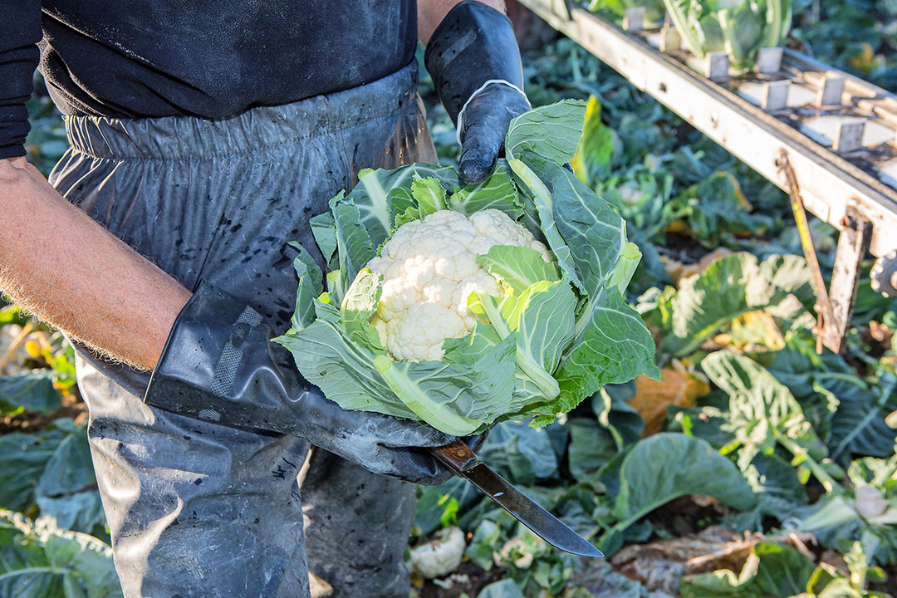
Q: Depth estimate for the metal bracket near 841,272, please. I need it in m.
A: 1.544 m
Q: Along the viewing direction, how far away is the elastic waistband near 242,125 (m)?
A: 1.165 m
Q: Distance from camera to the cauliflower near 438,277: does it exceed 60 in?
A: no
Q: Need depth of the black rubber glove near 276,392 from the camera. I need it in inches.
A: 42.9 in
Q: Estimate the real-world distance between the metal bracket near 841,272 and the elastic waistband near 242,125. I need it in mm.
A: 801 mm
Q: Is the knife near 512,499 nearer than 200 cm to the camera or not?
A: yes
